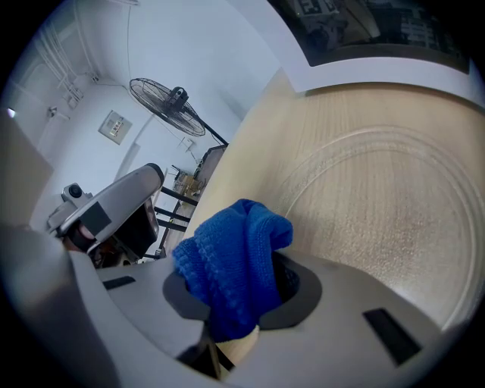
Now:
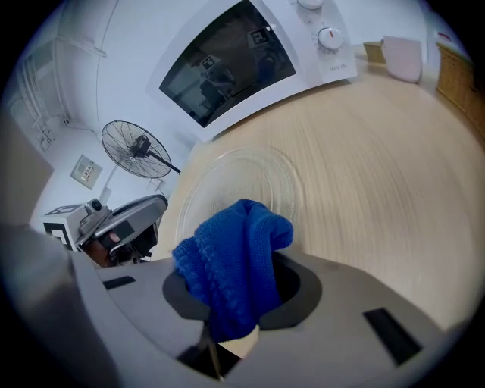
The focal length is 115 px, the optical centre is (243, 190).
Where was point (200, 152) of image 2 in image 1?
[280, 108]
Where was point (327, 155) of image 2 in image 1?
out of view
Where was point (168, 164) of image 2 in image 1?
[204, 124]
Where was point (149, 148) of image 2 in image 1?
[185, 104]
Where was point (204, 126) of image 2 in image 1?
[311, 65]
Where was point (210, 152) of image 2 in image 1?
[313, 111]
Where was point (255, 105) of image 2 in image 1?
out of view
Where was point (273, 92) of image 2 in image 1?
out of view
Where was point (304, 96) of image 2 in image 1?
out of view
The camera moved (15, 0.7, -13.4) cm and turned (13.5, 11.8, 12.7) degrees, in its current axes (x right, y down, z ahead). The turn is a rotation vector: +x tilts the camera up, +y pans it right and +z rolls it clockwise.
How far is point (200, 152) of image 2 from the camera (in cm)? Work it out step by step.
Same point in image 1: (280, 108)
Lens distortion: too large to triangulate
Estimated depth ≈ 38.5 cm
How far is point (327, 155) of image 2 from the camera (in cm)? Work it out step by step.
Same point in image 1: out of view, so can't triangulate
Estimated depth ≈ 11.6 cm
